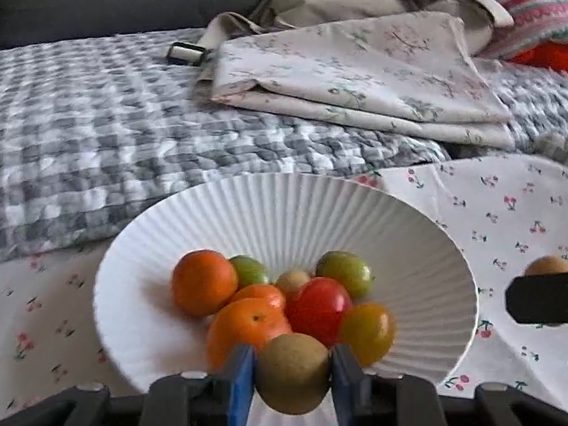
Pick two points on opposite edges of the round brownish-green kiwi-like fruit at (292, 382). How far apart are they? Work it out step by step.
Real span ≈ 2.6 cm
Edges: (292, 333), (292, 415)
Span in the image = 415 - 333 = 82 px
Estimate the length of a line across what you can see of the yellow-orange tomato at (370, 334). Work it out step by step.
Real span ≈ 3.0 cm
Edges: (347, 311), (388, 352)
Span in the image = √((388 - 347)² + (352 - 311)²) = 58 px
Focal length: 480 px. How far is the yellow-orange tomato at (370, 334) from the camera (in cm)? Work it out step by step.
Depth = focal length · real span / span in the image = 480 · 3.0 / 58 = 24.8 cm
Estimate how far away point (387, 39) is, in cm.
54.1
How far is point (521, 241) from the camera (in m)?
0.355
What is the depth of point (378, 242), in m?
0.317
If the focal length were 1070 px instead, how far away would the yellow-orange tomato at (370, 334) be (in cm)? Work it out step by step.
Depth = focal length · real span / span in the image = 1070 · 3.0 / 58 = 55.3 cm
